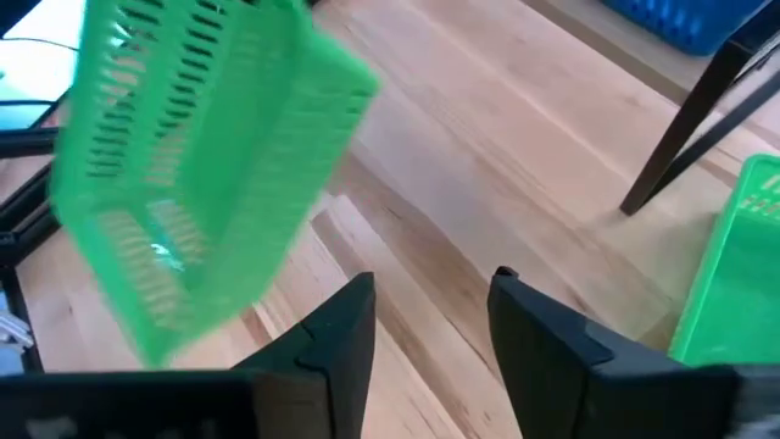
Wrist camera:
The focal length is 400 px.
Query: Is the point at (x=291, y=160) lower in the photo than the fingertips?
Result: no
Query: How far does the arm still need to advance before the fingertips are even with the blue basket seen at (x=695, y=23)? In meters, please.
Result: 0.091 meters
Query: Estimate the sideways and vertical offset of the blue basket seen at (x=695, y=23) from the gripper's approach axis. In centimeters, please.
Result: right by 11.5 centimeters and up by 7.5 centimeters
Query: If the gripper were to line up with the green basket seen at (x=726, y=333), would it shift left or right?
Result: right
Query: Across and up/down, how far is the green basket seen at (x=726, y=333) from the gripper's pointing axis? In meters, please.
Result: right by 0.210 meters and down by 0.109 meters
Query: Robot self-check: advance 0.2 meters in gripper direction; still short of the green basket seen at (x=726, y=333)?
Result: no
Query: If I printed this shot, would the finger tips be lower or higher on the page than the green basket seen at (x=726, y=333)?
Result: higher
